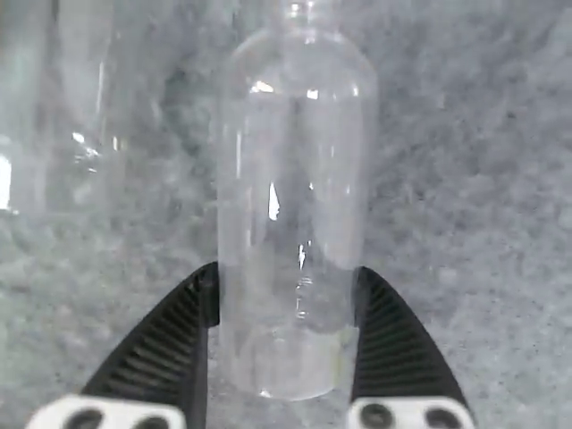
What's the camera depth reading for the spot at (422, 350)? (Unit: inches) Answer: 3.7
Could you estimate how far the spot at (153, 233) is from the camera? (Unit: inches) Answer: 5.5
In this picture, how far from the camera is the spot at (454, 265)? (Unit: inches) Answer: 6.0
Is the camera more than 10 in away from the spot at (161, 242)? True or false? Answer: False
